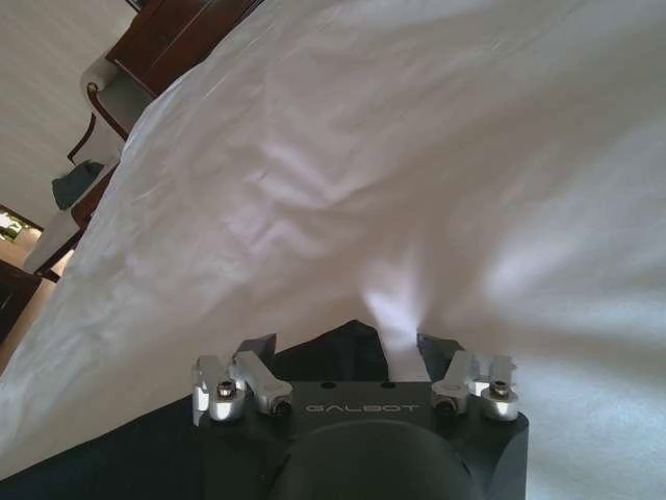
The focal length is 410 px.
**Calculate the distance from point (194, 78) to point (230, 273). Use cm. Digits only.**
97.9

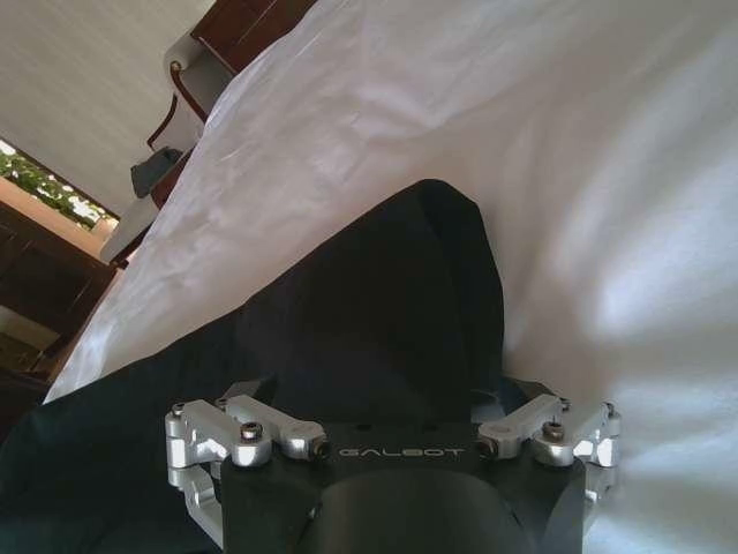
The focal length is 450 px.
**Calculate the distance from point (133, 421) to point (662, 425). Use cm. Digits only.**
38.1

